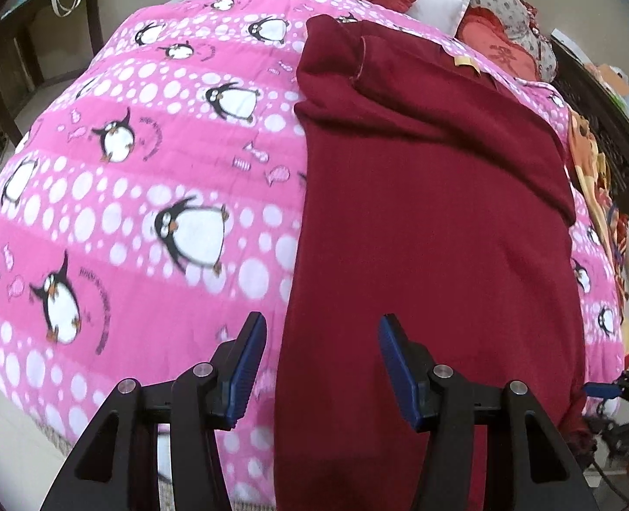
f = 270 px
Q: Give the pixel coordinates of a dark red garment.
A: (434, 215)
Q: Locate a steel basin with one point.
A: No steel basin visible.
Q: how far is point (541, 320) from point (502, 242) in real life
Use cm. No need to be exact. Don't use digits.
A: Nine centimetres.
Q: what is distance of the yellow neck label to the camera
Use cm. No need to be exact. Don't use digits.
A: Twenty-five centimetres.
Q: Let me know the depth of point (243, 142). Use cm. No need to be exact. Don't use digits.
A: Nineteen centimetres.
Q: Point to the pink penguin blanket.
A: (128, 189)
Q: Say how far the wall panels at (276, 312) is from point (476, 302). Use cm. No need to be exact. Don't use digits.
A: No wall panels in this image.
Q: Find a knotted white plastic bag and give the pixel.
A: Not in this picture.
